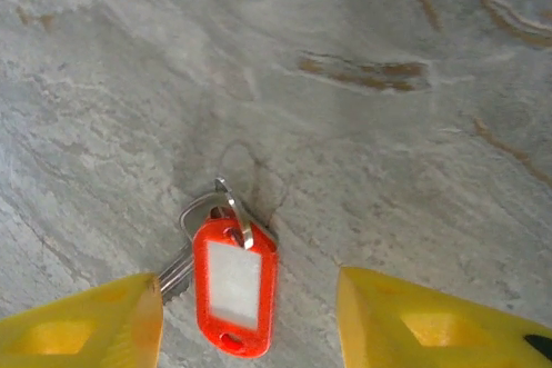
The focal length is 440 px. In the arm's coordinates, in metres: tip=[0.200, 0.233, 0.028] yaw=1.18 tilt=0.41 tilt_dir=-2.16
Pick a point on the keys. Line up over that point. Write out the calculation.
Keys: pixel (234, 288)
Where the gripper would land: (269, 257)
Offset right in the picture ≈ -0.010 m
Offset up in the picture ≈ -0.014 m
Picture right, in the arm's axes = (cos(yaw), sin(yaw)) = (cos(1.18), sin(1.18)) = (0.381, 0.925)
Picture up, in the arm's axes = (-sin(yaw), cos(yaw)) = (-0.925, 0.381)
Move = offset right × picture right + offset up × picture up = -0.010 × (0.381, 0.925) + (-0.014) × (-0.925, 0.381) = (0.009, -0.015) m
Target = tip + move = (0.200, 0.233) + (0.009, -0.015) = (0.209, 0.218) m
Length of the move = √(0.009² + (-0.015)²) = 0.017 m
Lined up already (within 0.02 m)? 0.017 < 0.02, so yes
